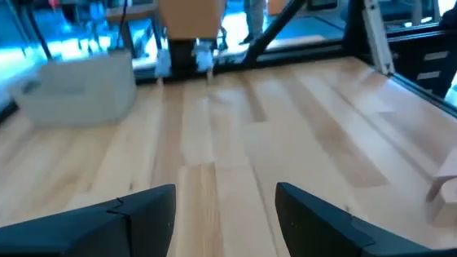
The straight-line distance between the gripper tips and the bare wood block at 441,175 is 23.5cm.
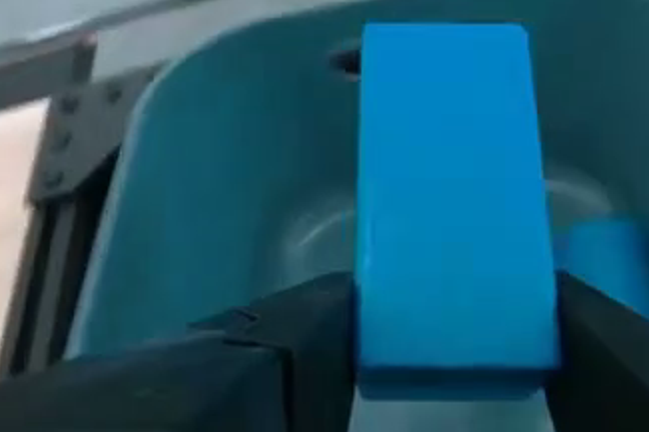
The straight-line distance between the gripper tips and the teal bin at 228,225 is 11.4cm.
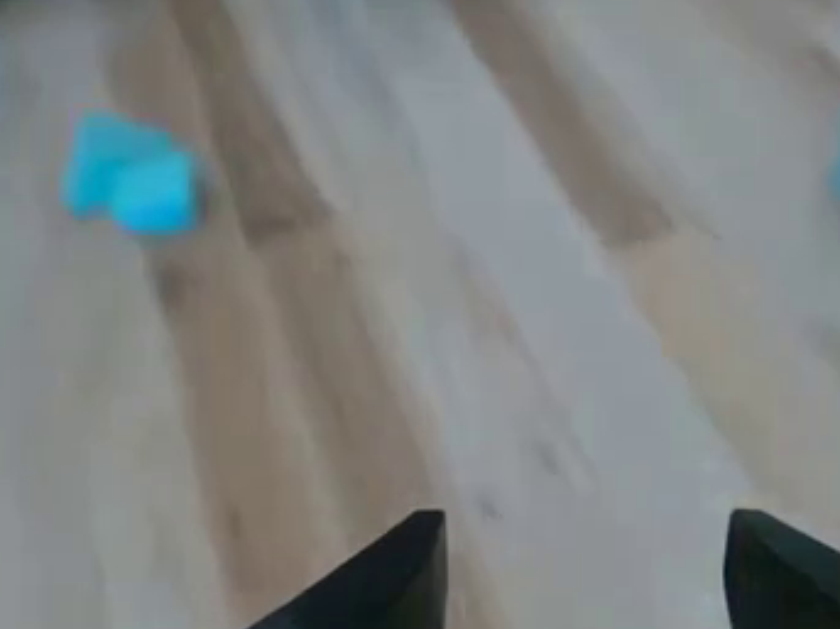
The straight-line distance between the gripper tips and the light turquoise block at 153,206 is 31.0cm.
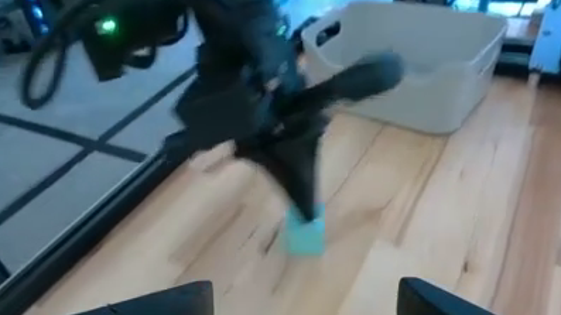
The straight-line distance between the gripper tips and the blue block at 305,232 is 26.9cm.
